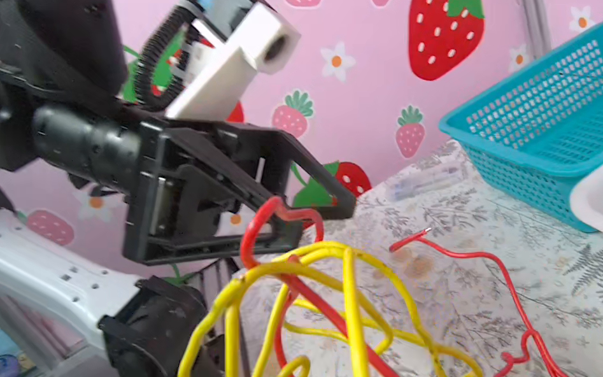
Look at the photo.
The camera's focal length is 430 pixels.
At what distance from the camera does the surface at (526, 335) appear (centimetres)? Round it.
37 centimetres
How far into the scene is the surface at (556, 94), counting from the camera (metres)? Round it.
0.60 metres
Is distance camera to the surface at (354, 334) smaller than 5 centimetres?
No
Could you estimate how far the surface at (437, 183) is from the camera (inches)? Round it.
25 inches
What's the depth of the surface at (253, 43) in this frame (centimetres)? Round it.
25 centimetres
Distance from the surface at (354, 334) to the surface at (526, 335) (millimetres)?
350 millimetres
